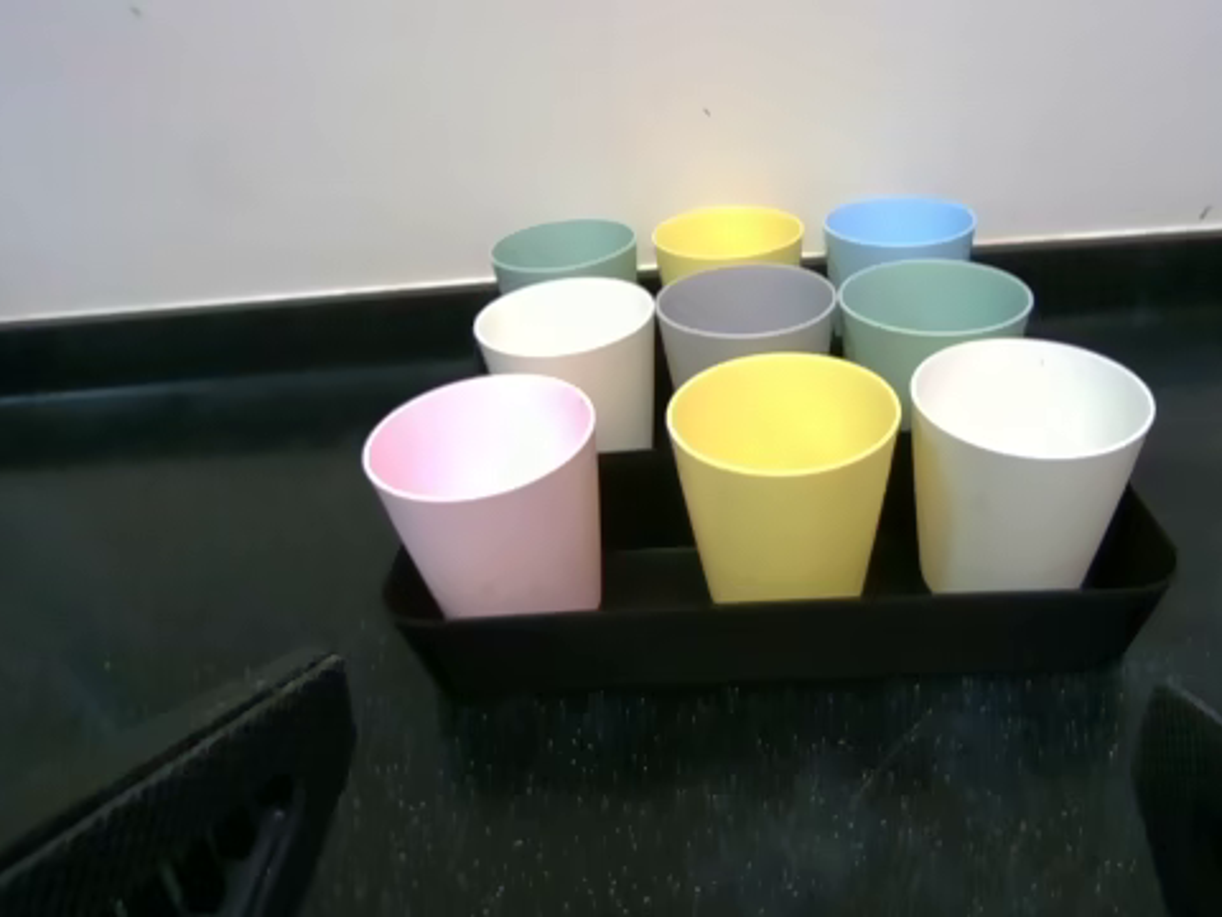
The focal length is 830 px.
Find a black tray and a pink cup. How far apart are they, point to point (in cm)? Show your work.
Black tray: at (780, 625), depth ≈ 28.0 cm
Pink cup: at (487, 497), depth ≈ 25.7 cm
Difference in the image plane ≈ 10.3 cm
Depth difference = 28.0 - 25.7 = 2.3 cm
Distance = √(difference in the image plane² + depth difference²) = √(10.3² + 2.3²) = 10.6 cm
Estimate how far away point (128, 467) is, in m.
0.47
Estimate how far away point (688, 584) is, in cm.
34.0
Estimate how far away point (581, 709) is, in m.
0.29
